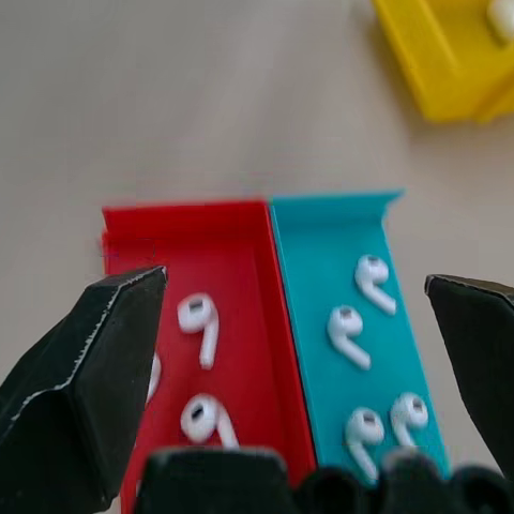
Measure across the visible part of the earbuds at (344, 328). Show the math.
Real span ~ 2.7 cm
Opposite edges: (340, 306), (352, 362)
Span in pixels = sqrt((352 - 340)**2 + (362 - 306)**2) = 57 px
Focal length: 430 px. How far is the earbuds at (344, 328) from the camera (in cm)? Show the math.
Distance from the camera = focal length * real span / span in pixels = 430 * 2.7 / 57 = 20.4 cm
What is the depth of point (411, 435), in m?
0.199
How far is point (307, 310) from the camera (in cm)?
21.1
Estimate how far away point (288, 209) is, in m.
0.212
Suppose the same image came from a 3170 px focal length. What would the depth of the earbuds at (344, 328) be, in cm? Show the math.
Distance from the camera = focal length * real span / span in pixels = 3170 * 2.7 / 57 = 150.2 cm
